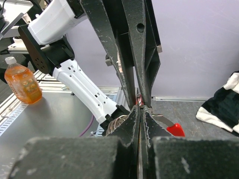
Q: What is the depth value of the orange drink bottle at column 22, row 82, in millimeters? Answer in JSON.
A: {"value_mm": 630}
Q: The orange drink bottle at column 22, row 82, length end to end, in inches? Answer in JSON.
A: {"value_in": 8}
